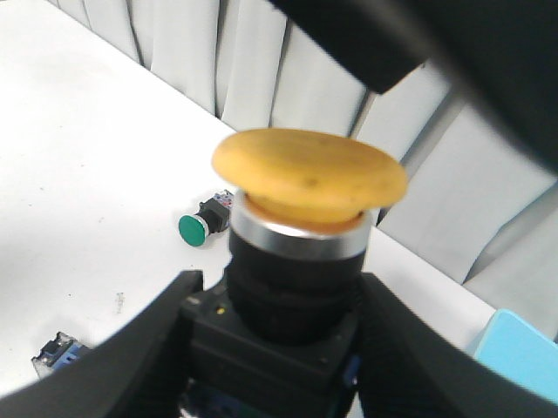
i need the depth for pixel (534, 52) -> 0.069 m.
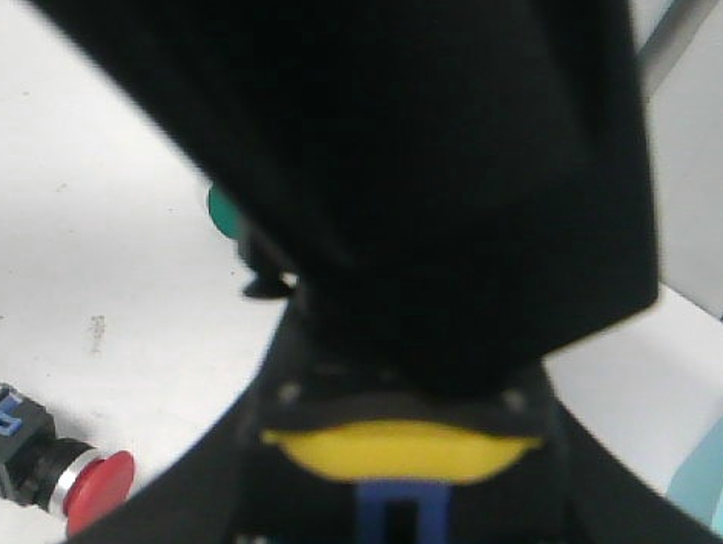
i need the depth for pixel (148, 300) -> 0.431 m.
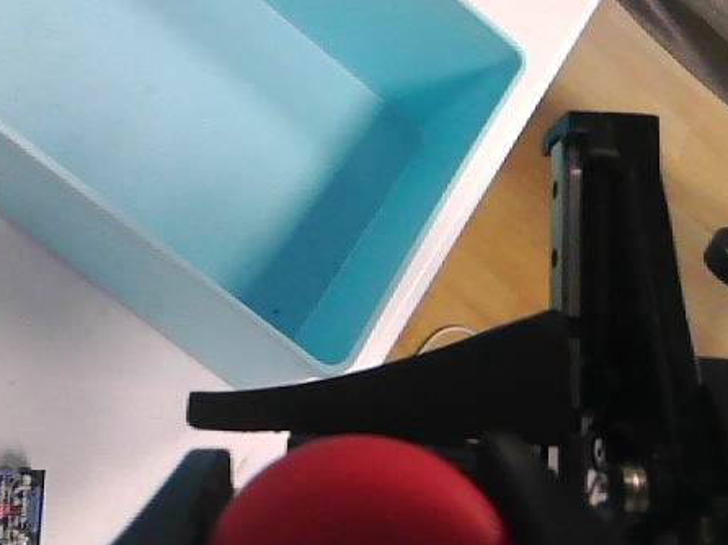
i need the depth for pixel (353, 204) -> 0.491 m.
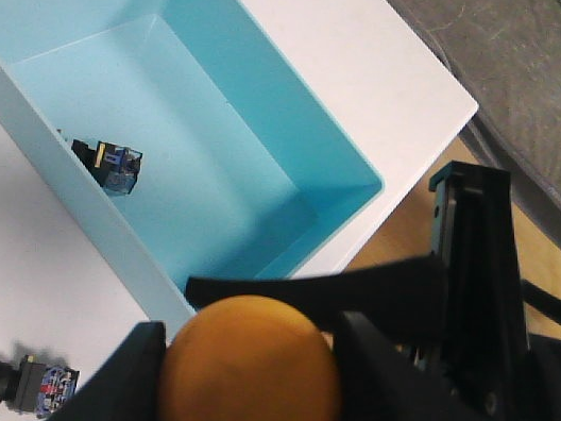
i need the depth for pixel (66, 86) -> 0.488 m.
